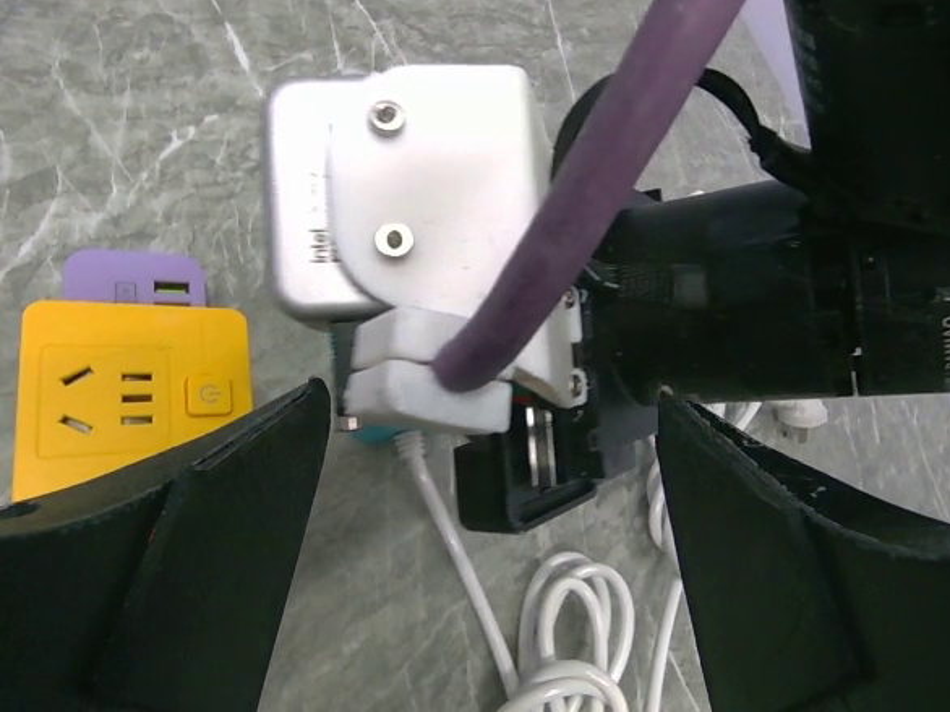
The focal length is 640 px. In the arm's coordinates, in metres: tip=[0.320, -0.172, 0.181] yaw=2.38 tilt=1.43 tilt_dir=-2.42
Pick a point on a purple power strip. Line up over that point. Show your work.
Purple power strip: at (99, 274)
Where the gripper would land: (491, 402)
Gap right in the image ≈ -0.099 m
Gap up in the image ≈ 0.075 m
Image right, in the arm's axes = (cos(yaw), sin(yaw)) = (cos(2.38), sin(2.38)) = (-0.724, 0.690)
Image up, in the arm's axes = (-sin(yaw), cos(yaw)) = (-0.690, -0.724)
Move = gap right × image right + gap up × image up = -0.099 × (-0.724, 0.690) + 0.075 × (-0.690, -0.724) = (0.020, -0.123) m
Goal = tip + move = (0.320, -0.172) + (0.020, -0.123) = (0.340, -0.295) m
Distance to move = √(0.020² + (-0.123)²) = 0.125 m
Lined up before the move (within 0.02 m)? 0.125 ≥ 0.02, so no
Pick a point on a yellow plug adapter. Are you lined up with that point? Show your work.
Yellow plug adapter: at (124, 383)
Where the gripper would land: (491, 402)
Gap right in the image ≈ -0.077 m
Gap up in the image ≈ 0.014 m
Image right, in the arm's axes = (cos(yaw), sin(yaw)) = (cos(2.38), sin(2.38)) = (-0.724, 0.690)
Image up, in the arm's axes = (-sin(yaw), cos(yaw)) = (-0.690, -0.724)
Move = gap right × image right + gap up × image up = -0.077 × (-0.724, 0.690) + 0.014 × (-0.690, -0.724) = (0.046, -0.063) m
Goal = tip + move = (0.320, -0.172) + (0.046, -0.063) = (0.366, -0.235) m
Distance to move = √(0.046² + (-0.063)²) = 0.078 m
Lined up (within 0.02 m)? 0.078 ≥ 0.02, so no
